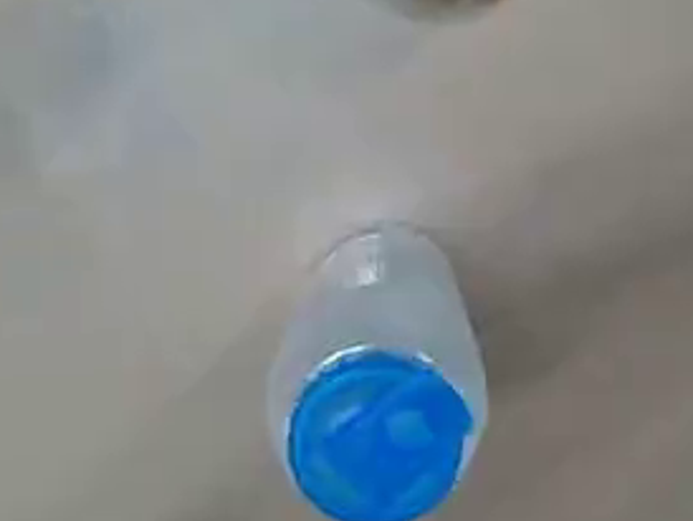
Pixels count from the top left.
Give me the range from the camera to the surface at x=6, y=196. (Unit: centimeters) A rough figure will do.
58 cm

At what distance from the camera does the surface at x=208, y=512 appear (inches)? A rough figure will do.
24 in

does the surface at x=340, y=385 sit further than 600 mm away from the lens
no

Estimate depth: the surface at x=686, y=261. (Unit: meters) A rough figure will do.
0.57 m

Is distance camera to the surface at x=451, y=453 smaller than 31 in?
yes

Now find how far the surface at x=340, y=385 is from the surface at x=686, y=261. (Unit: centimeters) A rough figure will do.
31 cm

